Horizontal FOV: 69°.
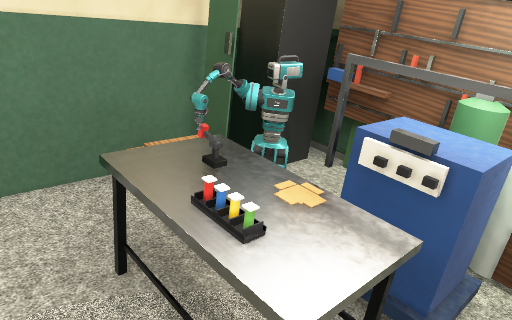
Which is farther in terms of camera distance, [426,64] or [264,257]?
[426,64]

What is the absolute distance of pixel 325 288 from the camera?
4.567 feet

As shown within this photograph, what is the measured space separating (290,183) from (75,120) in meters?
2.275

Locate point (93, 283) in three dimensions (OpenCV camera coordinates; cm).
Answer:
(-105.1, 79.8, 241.9)

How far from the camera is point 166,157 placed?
2.302 meters

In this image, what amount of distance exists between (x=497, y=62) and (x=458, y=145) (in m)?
1.419

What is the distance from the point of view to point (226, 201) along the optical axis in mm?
1827

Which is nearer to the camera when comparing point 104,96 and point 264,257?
point 264,257

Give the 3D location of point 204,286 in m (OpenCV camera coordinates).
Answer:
(-0.346, 0.851, 2.517)

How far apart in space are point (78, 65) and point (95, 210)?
1.256 metres

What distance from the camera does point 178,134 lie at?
13.785ft

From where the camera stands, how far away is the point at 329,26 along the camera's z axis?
166.25 inches

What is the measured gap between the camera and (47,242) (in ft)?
8.965

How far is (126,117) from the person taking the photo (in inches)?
145.75

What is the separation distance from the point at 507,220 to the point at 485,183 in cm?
103.0

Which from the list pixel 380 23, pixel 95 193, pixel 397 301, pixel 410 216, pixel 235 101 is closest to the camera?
pixel 410 216

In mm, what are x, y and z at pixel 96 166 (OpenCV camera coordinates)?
(-1568, 64, 3678)

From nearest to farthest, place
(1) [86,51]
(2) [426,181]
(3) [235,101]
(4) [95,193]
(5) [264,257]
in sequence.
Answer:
(5) [264,257] < (2) [426,181] < (1) [86,51] < (4) [95,193] < (3) [235,101]

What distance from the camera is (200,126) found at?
2.254 metres

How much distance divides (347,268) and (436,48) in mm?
2794

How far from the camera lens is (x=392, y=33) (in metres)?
3.730

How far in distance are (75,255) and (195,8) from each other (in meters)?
2.580

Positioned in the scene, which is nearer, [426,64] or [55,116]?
[55,116]
